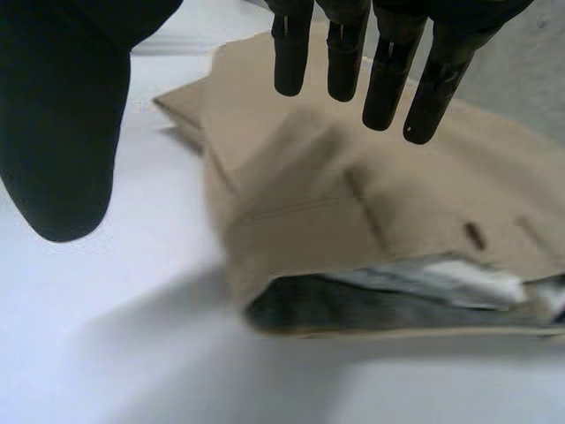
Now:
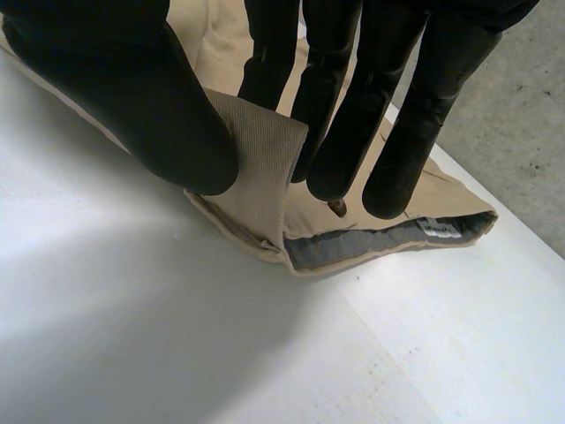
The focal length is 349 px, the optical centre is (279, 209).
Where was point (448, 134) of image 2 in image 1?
[474, 93]
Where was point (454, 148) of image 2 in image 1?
[483, 106]
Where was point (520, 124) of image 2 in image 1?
[550, 63]
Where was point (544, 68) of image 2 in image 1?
out of view
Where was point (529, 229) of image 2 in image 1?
out of view
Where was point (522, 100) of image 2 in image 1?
[546, 38]
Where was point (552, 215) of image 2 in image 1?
out of view
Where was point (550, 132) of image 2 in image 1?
out of view
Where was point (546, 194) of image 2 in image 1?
out of view
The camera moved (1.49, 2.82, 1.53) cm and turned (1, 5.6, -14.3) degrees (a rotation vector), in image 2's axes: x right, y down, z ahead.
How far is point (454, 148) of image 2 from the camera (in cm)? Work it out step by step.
Same point in image 1: (483, 106)
Lens distortion: small
With the camera's turn undone = (483, 106) rotated by (-1, -5.6, 14.3) degrees = (456, 164)
Disparity in y = 164 - 148 = 16 px
Pixels from centre = 164 - 209 = -45 px
Depth = (focal length · move down - pixels from centre · move ahead) / disparity = (349 · 2.82 - (-45) · 1.53) / 16 = (984.18 - (-68.85)) / 16 = 1053.03 / 16 = 65.8 cm
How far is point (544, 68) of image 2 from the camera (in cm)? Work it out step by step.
Same point in image 1: out of view, so can't triangulate
Estimated depth ≈ 54.8 cm
